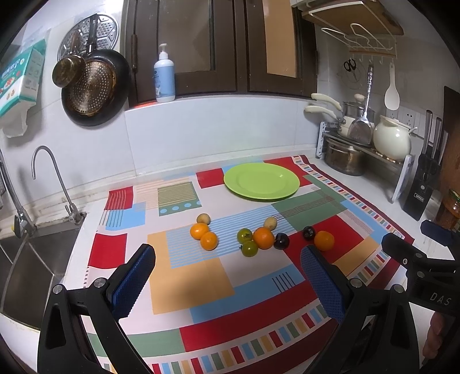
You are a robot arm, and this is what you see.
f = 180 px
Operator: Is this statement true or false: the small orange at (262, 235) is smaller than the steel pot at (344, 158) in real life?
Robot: True.
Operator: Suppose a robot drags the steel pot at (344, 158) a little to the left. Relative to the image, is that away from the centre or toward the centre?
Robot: Toward the centre.
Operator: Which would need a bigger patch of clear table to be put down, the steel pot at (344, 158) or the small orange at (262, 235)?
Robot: The steel pot.
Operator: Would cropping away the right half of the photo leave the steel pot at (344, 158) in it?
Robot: No.
